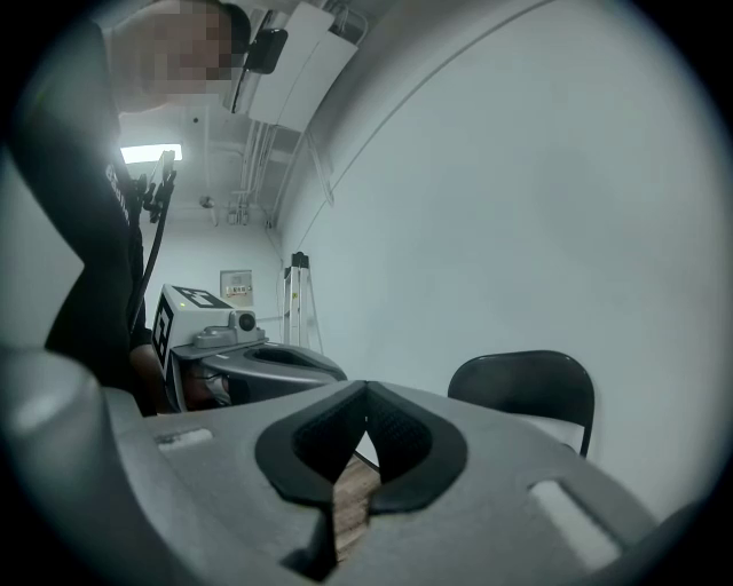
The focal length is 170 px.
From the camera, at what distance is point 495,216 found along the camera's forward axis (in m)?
0.407

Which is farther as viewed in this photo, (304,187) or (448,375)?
(304,187)

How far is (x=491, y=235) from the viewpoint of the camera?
0.424 m

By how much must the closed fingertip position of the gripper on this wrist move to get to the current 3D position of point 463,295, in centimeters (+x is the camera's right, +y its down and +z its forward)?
(30.8, -4.9, 41.4)

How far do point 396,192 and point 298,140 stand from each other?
140.9 cm

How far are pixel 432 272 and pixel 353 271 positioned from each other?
52.6cm

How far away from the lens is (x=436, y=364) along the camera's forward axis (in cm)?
61.5

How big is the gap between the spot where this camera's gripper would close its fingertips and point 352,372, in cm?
115.8

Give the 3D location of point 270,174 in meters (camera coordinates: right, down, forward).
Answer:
(-1.391, -1.686, 1.939)

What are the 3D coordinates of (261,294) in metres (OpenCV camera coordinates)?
(-1.746, 0.003, 2.519)

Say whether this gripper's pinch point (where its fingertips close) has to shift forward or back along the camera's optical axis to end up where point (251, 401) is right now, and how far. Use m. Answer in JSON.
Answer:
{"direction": "back", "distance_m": 0.021}

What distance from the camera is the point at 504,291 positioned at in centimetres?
41.7

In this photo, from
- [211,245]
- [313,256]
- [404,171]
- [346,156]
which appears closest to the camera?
[404,171]

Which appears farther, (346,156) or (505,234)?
(346,156)

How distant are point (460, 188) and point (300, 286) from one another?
147.8cm

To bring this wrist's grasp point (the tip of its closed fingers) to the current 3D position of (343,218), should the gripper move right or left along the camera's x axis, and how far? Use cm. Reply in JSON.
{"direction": "left", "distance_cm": 16.5}

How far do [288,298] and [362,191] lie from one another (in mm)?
1225

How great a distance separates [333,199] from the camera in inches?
43.71

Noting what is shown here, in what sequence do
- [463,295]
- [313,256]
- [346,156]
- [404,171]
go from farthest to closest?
[313,256]
[346,156]
[404,171]
[463,295]

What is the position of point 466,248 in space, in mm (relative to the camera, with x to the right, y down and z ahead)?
(302, -143, 491)

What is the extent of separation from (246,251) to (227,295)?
839mm

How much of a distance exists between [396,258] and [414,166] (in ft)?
1.271

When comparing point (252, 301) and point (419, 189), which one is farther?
point (252, 301)

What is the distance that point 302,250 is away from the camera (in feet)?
5.642

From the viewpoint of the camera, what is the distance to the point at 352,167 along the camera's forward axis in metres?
0.908

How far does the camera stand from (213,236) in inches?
93.07

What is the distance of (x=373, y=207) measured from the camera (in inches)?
31.66
